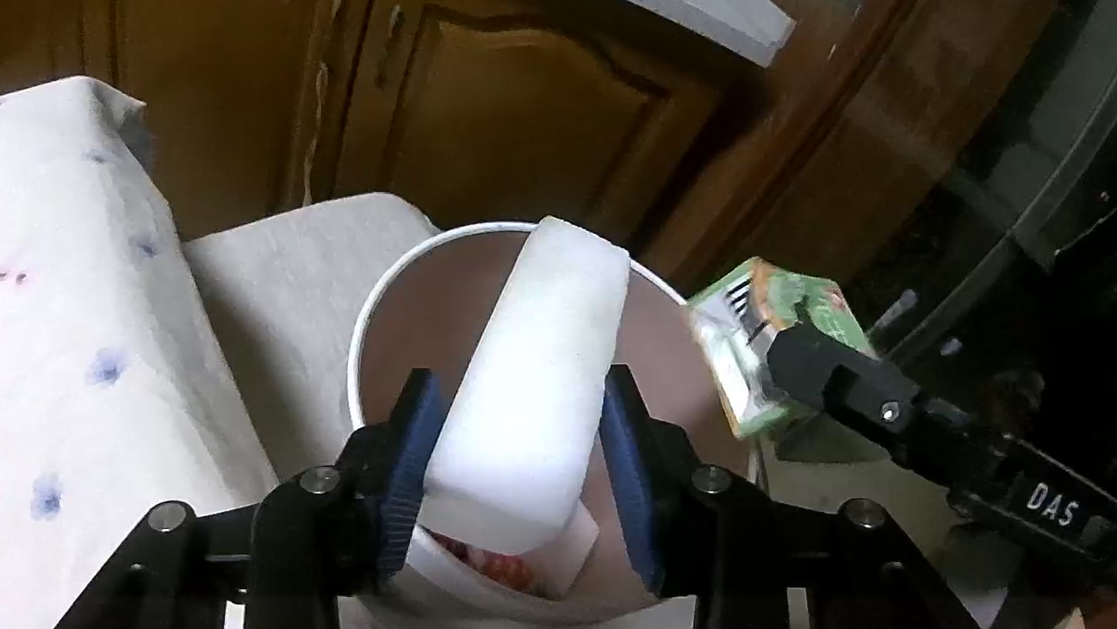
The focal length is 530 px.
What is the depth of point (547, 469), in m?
0.09
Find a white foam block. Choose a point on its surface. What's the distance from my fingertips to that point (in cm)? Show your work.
Where the fingertips would meet: pixel (515, 385), depth ≈ 13.1 cm
White foam block: pixel (505, 471), depth ≈ 9.2 cm
Ahead = object depth − fingertip depth = 9.2 − 13.1 = -3.9 cm
Right of the fingertips ≈ -0.2 cm
Down from the fingertips ≈ 0.6 cm
Straight-line distance = √(ahead² + right² + down²) = √((-3.9)² + (-0.2)² + 0.6²) = 4.0 cm
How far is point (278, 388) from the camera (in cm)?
40.7
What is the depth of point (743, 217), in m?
0.62
